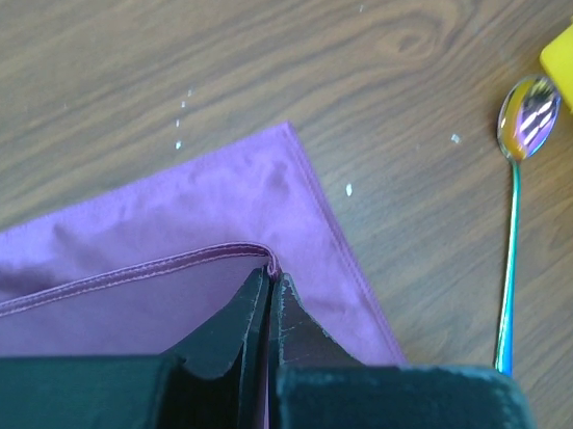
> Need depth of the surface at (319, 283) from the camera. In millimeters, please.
249 millimeters.
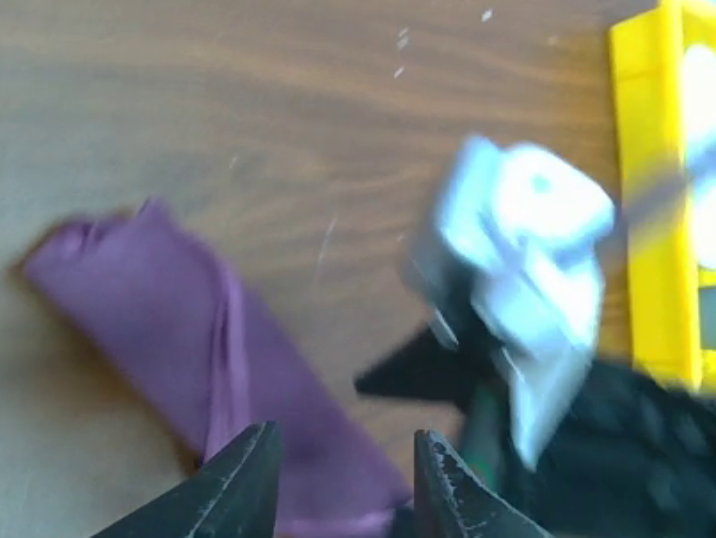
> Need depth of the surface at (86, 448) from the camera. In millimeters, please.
280 millimeters.
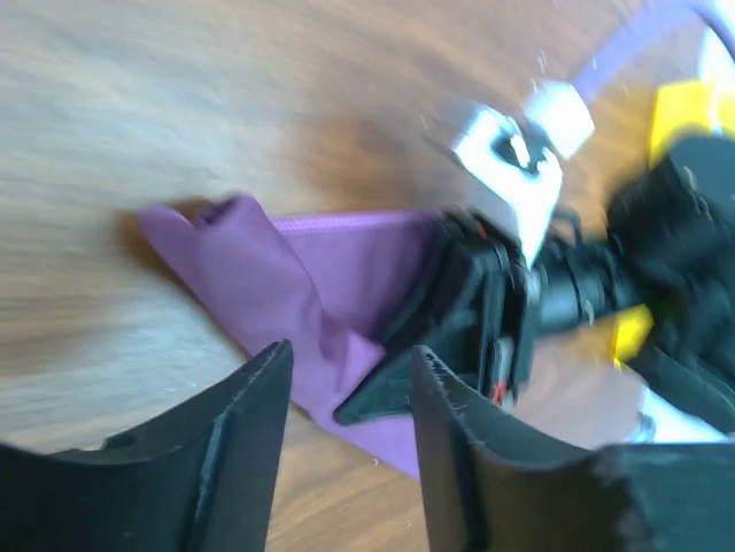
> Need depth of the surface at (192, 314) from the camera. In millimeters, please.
203 millimeters.
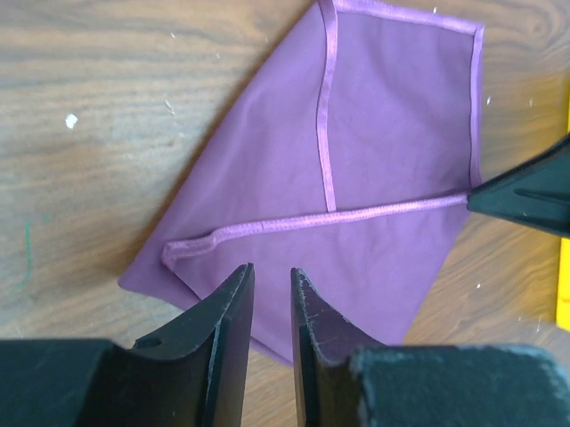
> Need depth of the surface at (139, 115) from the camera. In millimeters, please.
181 millimeters.
